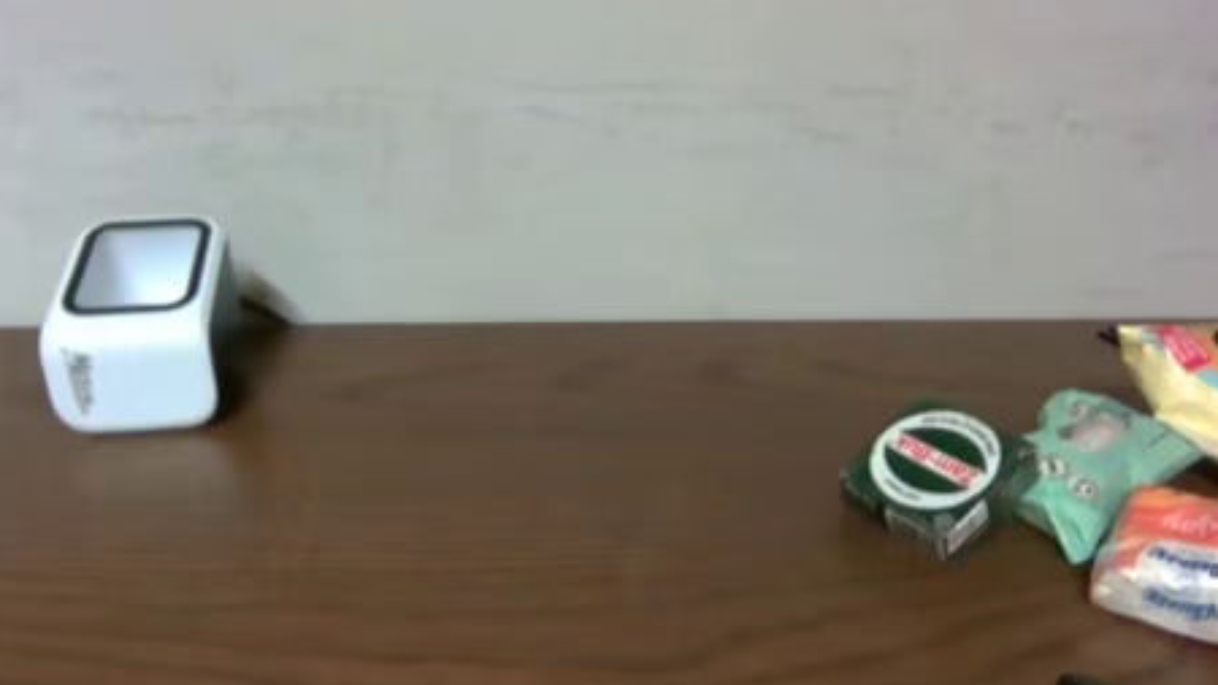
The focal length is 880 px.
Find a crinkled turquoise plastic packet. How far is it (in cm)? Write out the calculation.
Location: (1111, 450)
Edges: (1040, 414), (1124, 498)
Size in pixels = sqrt((1124 - 1040)^2 + (498 - 414)^2) = 119 px
True size ≈ 5.7 cm
Distance = focal length * true size / size in pixels = 880 * 5.7 / 119 = 42.2 cm
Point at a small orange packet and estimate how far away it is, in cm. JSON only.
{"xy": [1184, 559], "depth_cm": 34.2}
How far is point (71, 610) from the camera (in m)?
0.361
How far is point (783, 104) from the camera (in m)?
0.530
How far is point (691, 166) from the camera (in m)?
0.548
